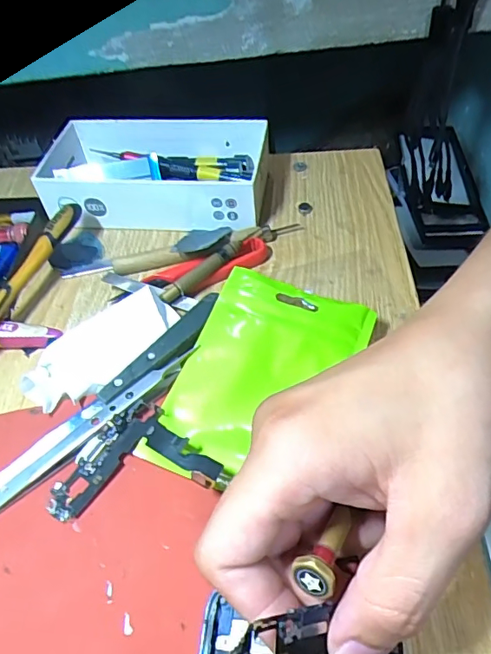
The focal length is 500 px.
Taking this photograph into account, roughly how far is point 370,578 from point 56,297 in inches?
9.90

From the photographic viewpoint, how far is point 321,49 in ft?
1.63

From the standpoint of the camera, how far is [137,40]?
1.598 feet

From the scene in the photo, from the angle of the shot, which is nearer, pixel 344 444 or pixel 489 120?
pixel 344 444

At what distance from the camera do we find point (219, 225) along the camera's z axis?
0.34 m

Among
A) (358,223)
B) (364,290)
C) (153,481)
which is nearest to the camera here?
(153,481)

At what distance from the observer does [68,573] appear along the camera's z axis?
0.675 ft

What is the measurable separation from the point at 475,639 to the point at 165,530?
0.13 m

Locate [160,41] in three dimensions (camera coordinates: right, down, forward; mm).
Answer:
(-84, -280, 489)

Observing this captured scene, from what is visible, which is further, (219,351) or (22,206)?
(22,206)

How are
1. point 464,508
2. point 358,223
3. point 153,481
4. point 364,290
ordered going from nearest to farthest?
1. point 464,508
2. point 153,481
3. point 364,290
4. point 358,223

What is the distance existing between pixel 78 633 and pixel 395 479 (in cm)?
13.7

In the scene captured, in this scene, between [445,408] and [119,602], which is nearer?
[445,408]

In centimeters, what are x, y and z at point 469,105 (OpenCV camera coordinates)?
(34.2, -33.8, 76.1)

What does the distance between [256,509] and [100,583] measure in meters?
0.09

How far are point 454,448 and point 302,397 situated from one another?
4.9 cm

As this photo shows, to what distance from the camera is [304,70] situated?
552 millimetres

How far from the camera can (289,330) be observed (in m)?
0.26

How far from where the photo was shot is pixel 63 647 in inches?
7.43

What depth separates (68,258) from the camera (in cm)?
34.3

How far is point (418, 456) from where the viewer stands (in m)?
0.15

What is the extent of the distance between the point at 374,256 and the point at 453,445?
19.0 cm

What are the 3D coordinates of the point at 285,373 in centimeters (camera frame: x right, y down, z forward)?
(2.1, 2.4, 25.9)
